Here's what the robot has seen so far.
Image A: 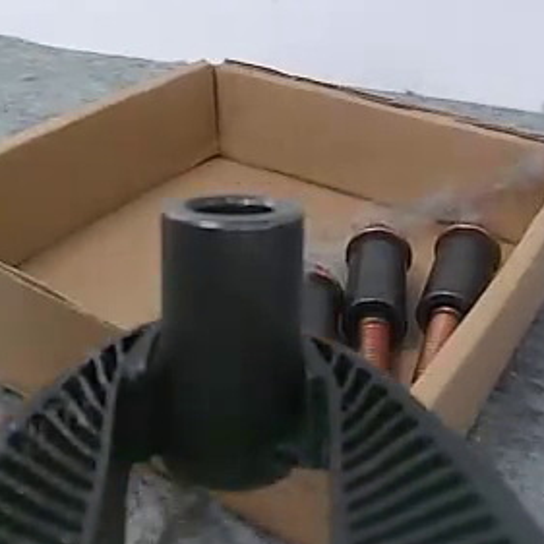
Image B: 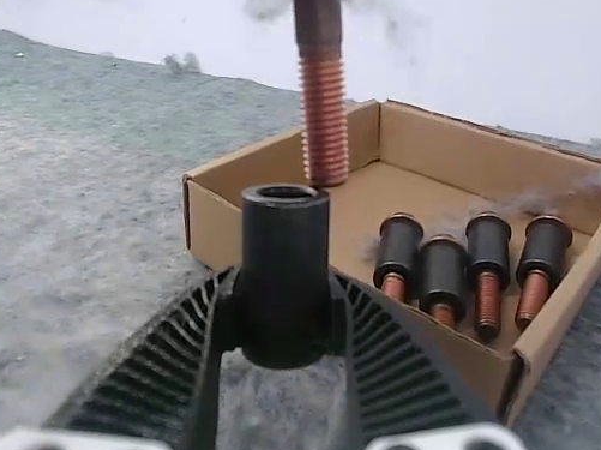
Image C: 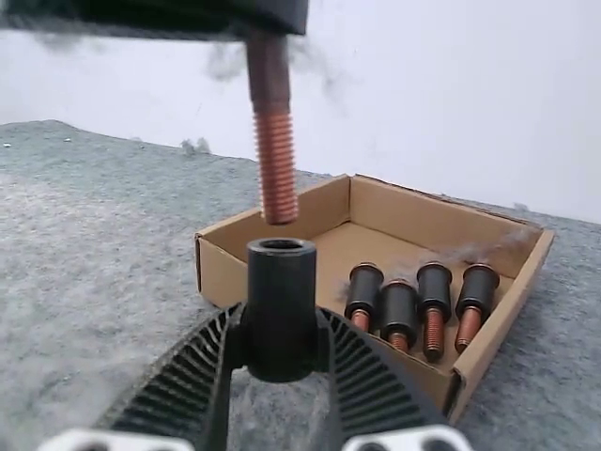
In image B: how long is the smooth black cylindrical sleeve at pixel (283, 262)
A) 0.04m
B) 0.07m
A
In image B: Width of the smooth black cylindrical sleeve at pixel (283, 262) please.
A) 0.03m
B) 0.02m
B
